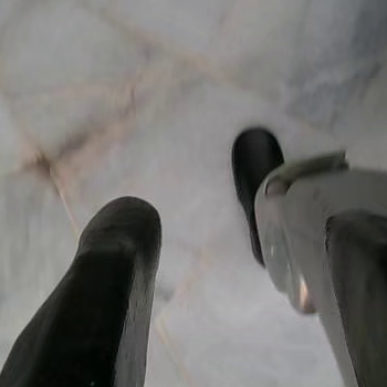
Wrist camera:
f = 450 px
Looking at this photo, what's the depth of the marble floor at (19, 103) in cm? 62.1 cm.
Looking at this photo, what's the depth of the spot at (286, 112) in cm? 60.0 cm.
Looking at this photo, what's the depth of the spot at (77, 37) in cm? 60.4 cm.
